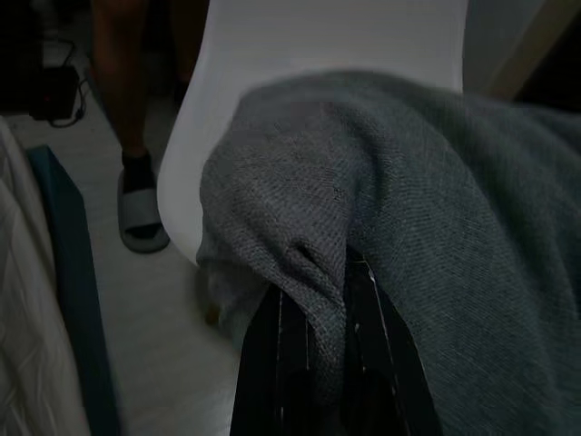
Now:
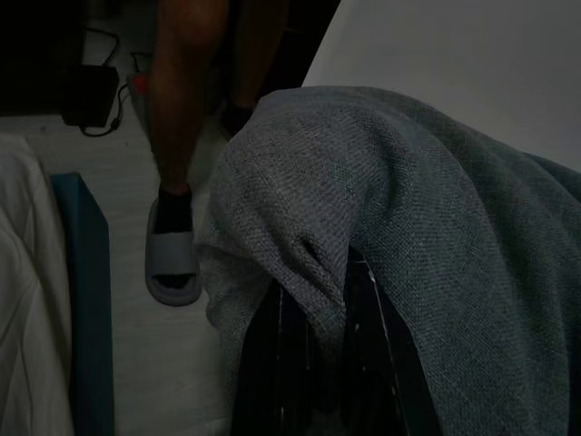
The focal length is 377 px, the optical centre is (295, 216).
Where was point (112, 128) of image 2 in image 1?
[77, 118]
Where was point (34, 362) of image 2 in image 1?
[24, 265]
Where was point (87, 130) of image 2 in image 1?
[55, 122]
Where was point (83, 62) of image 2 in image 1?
[44, 66]
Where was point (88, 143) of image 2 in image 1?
[57, 133]
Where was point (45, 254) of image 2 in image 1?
[24, 195]
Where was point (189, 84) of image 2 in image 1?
[121, 47]
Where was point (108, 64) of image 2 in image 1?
[66, 64]
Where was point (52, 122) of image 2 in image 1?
[21, 120]
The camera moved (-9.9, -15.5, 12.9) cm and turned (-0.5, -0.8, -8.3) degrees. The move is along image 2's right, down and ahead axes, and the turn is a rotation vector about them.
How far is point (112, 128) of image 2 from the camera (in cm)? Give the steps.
In image 1: (77, 118)
Lens distortion: small
Corrected for the turn = (77, 118) rotated by (0.5, 0.8, 8.3) degrees = (100, 85)
Shift in y = 85 - 128 = -43 px
Pixels from centre = 85 - 216 = -131 px
Depth = (focal length · move down - pixels from centre · move ahead) / shift = (377 · (-15.5) - (-131) · 12.9) / (-43) = (-5843.5 - (-1689.9)) / (-43) = -4153.6 / (-43) = 96.6 cm
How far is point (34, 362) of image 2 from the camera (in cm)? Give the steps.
In image 1: (24, 265)
Lens distortion: small
Corrected for the turn = (24, 265) rotated by (0.5, 0.8, 8.3) degrees = (28, 222)
Shift in y = 222 - 362 = -140 px
Pixels from centre = 222 - 216 = 6 px
Depth = (focal length · move down - pixels from centre · move ahead) / shift = (377 · (-15.5) - 6 · 12.9) / (-140) = (-5843.5 - 77.4) / (-140) = -5920.9 / (-140) = 42.3 cm
